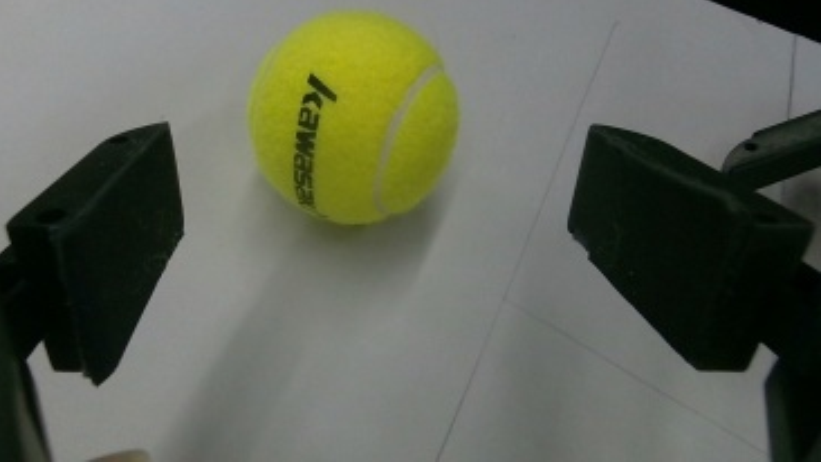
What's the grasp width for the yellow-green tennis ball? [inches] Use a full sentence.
The yellow-green tennis ball is approximately 2.4 inches in width.

